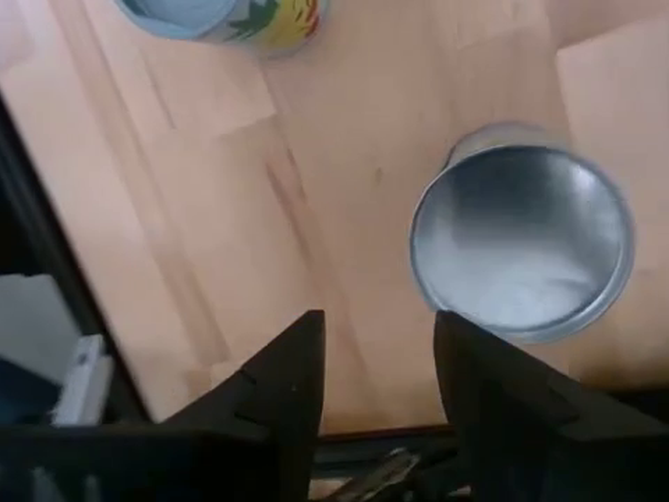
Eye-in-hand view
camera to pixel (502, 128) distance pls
About 22 cm.
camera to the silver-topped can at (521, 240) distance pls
About 14 cm.
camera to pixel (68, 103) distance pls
About 29 cm.
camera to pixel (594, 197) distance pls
About 13 cm.
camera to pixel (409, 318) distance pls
About 26 cm.
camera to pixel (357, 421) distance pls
About 30 cm.
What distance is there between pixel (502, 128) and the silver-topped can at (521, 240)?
About 10 cm.
